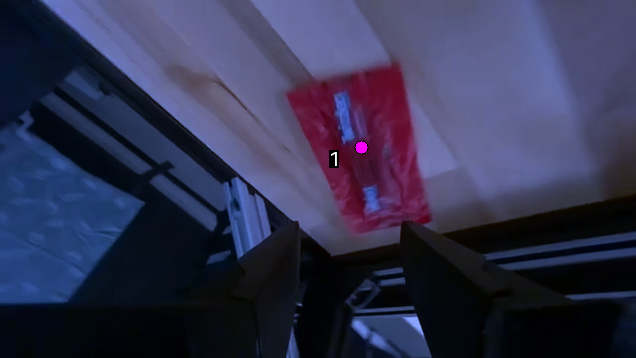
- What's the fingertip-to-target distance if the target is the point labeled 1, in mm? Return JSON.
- {"result_mm": 64}
